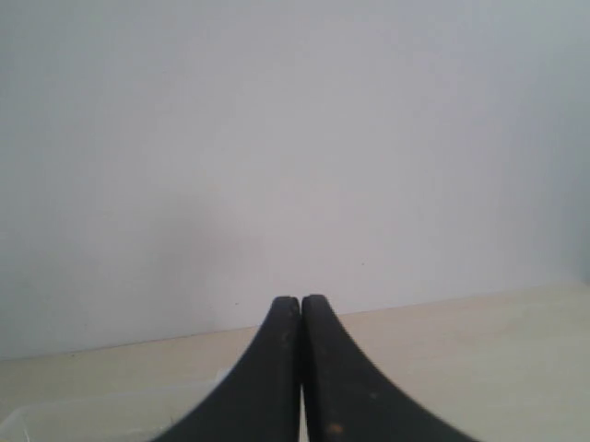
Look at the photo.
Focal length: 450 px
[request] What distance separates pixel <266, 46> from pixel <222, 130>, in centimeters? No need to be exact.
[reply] Roughly 13 centimeters in a straight line.
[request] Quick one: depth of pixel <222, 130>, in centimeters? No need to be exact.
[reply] Close to 63 centimeters.
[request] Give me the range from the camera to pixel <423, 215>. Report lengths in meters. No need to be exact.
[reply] Roughly 0.69 meters from the viewpoint.
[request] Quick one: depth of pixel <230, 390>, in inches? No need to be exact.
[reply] 3 inches from the camera.
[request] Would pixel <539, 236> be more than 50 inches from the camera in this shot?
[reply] no
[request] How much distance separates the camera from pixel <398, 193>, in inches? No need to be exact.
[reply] Around 27 inches.
